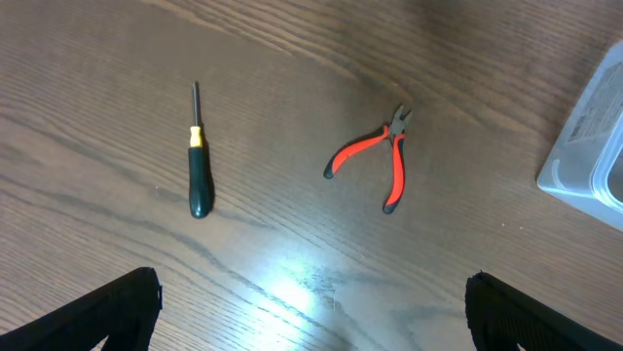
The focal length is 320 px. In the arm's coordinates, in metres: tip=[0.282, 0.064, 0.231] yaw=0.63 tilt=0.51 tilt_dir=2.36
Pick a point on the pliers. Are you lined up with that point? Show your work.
Pliers: at (390, 132)
Going straight down, the gripper lands at: (333, 218)
Gap right in the image: about 0.060 m
Gap up in the image: about 0.090 m
Image right, in the arm's axes = (cos(yaw), sin(yaw)) = (cos(0.63), sin(0.63)) = (0.808, 0.589)
Image up, in the arm's axes = (-sin(yaw), cos(yaw)) = (-0.589, 0.808)
Move = gap right * image right + gap up * image up = 0.060 * (0.808, 0.589) + 0.090 * (-0.589, 0.808) = (-0.005, 0.108) m
Target = tip + move = (0.282, 0.064) + (-0.005, 0.108) = (0.277, 0.172) m
Length of the move = sqrt((-0.005)^2 + 0.108^2) = 0.108 m
Lined up (within 0.02 m)? 0.108 >= 0.02, so no
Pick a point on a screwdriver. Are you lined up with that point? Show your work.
Screwdriver: at (200, 196)
Going straight down, the gripper lands at: (333, 218)
Gap right in the image: about -0.141 m
Gap up in the image: about 0.022 m
Image right, in the arm's axes = (cos(yaw), sin(yaw)) = (cos(0.63), sin(0.63)) = (0.808, 0.589)
Image up, in the arm's axes = (-sin(yaw), cos(yaw)) = (-0.589, 0.808)
Move = gap right * image right + gap up * image up = -0.141 * (0.808, 0.589) + 0.022 * (-0.589, 0.808) = (-0.127, -0.065) m
Target = tip + move = (0.282, 0.064) + (-0.127, -0.065) = (0.155, -0.001) m
Length of the move = sqrt((-0.127)^2 + (-0.065)^2) = 0.143 m
Lined up (within 0.02 m)? 0.143 >= 0.02, so no
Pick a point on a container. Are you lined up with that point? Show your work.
Container: at (580, 176)
Going straight down, the gripper lands at: (333, 218)
Gap right in the image: about 0.198 m
Gap up in the image: about 0.041 m
Image right, in the arm's axes = (cos(yaw), sin(yaw)) = (cos(0.63), sin(0.63)) = (0.808, 0.589)
Image up, in the arm's axes = (-sin(yaw), cos(yaw)) = (-0.589, 0.808)
Move = gap right * image right + gap up * image up = 0.198 * (0.808, 0.589) + 0.041 * (-0.589, 0.808) = (0.136, 0.150) m
Target = tip + move = (0.282, 0.064) + (0.136, 0.150) = (0.418, 0.214) m
Length of the move = sqrt(0.136^2 + 0.150^2) = 0.202 m
Lined up (within 0.02 m)? 0.202 >= 0.02, so no
